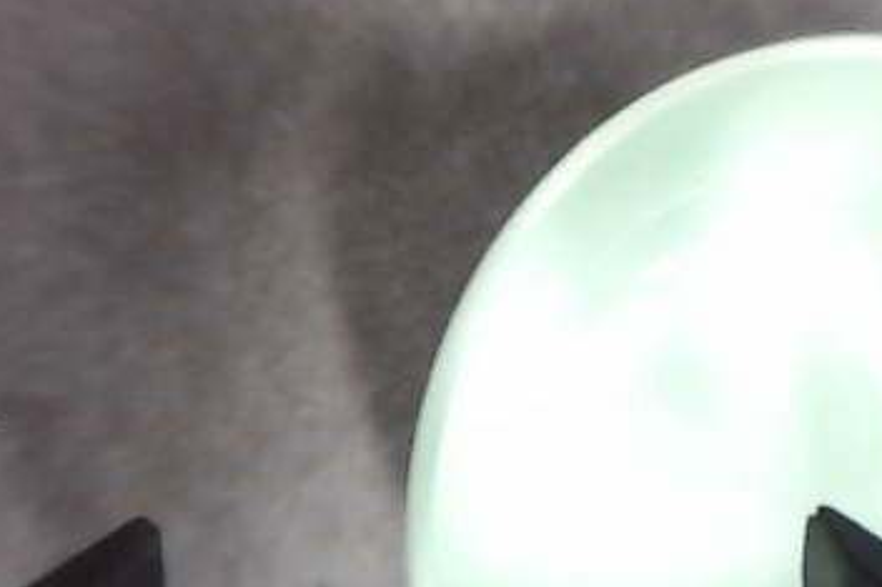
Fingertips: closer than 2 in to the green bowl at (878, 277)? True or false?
false
